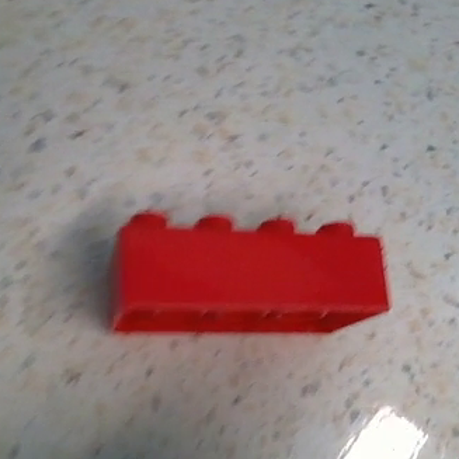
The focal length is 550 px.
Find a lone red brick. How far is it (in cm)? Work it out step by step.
Position in the image: (249, 278)
Endpoints: (112, 272), (385, 272)
Apparent size = 385 - 112 = 273 px
Real size ≈ 6.4 cm
Depth = focal length × real size / apparent size = 550 × 6.4 / 273 = 12.9 cm
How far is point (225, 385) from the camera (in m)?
0.148
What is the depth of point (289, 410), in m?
0.150
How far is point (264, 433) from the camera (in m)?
0.147
